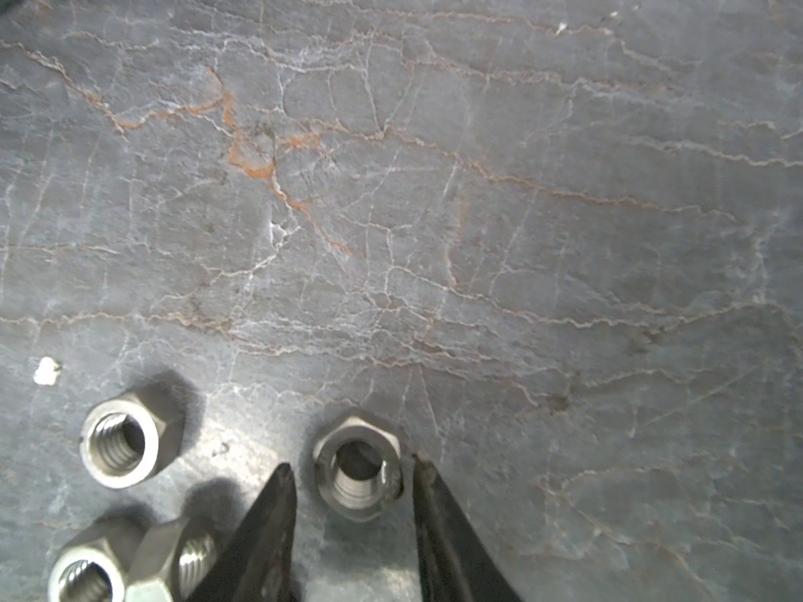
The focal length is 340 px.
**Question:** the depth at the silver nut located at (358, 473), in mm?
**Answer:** 102

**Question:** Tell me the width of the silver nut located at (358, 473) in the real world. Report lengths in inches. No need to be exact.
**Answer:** 1

